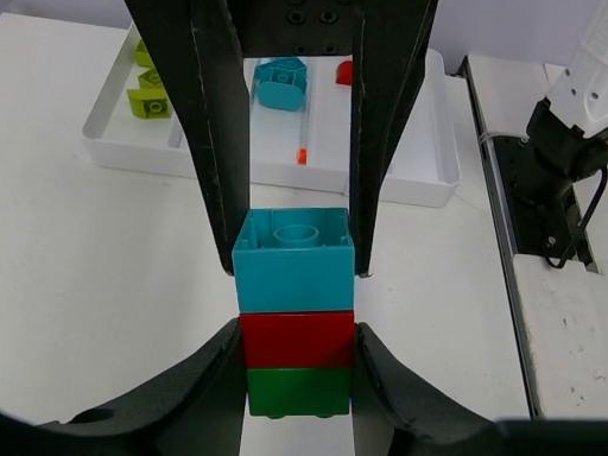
[request] What's the physical length of the red lego @ x=279, y=339 in mm?
[reply] 30 millimetres.
[request] Which of the two, the white tray @ x=124, y=141 or the red lego @ x=279, y=339, is further from the camera?
[reply] The white tray.
